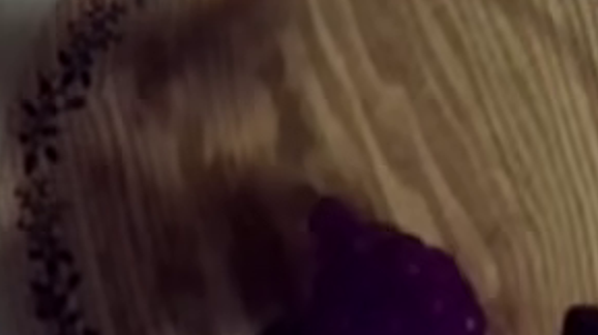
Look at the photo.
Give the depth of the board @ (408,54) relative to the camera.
356 mm
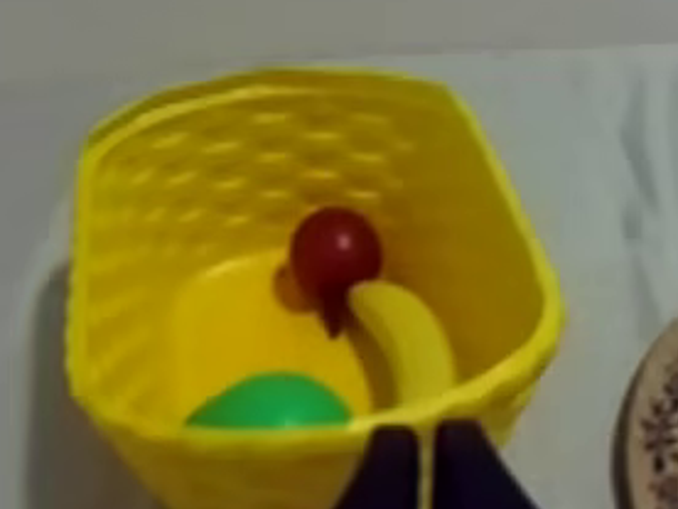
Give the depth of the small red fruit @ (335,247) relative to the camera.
509 mm
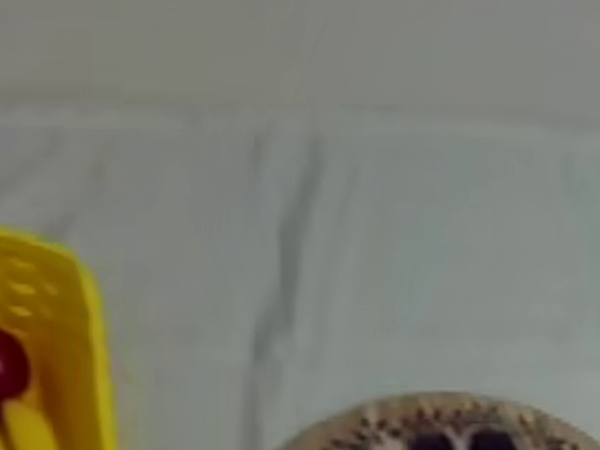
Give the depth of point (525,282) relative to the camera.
661 mm
